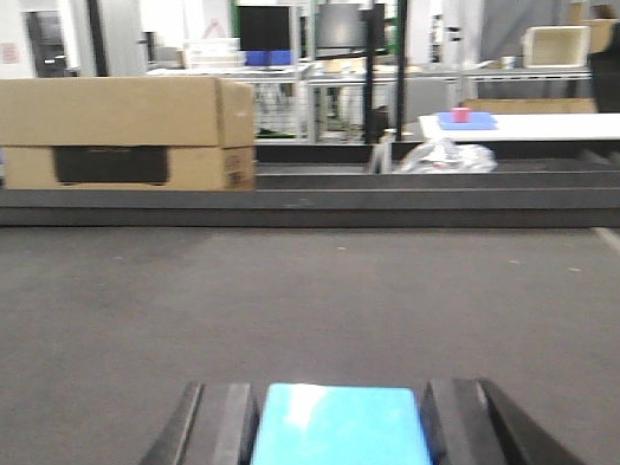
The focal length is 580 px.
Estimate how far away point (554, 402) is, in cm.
62.6
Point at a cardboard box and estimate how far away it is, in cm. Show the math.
Pixel: (104, 133)
Opposite edges: (123, 78), (123, 188)
Apparent size = 188 - 78 = 110 px
Actual size ≈ 21.0 cm
Distance = focal length · actual size / apparent size = 580 · 21.0 / 110 = 110.7 cm
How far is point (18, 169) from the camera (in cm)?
117.7
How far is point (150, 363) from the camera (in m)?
0.714
